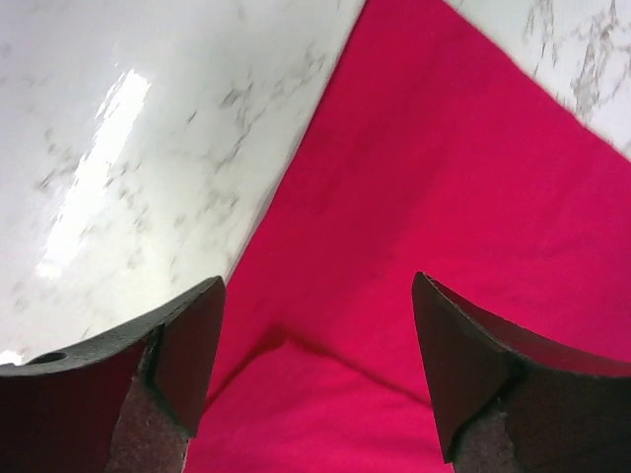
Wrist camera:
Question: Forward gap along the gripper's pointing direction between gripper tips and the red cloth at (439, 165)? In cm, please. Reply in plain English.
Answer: It's 10.8 cm.

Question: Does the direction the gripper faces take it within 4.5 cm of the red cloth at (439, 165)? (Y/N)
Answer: N.

